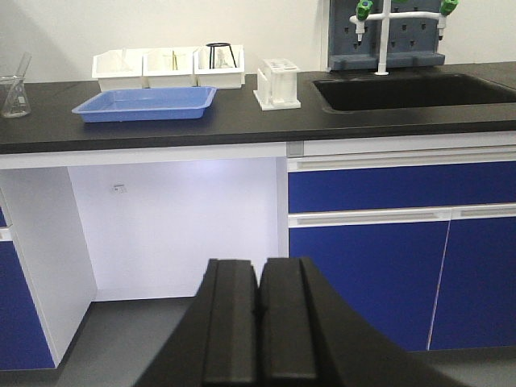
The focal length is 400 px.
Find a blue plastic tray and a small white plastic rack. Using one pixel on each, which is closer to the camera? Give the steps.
Blue plastic tray: pixel (190, 98), depth ≈ 114.7 cm
Small white plastic rack: pixel (276, 93), depth ≈ 103.1 cm
Compare the depths: 103.1 < 114.7
Closer: small white plastic rack
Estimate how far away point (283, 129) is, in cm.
85.9
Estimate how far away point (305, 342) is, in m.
0.08
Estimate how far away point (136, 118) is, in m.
0.95
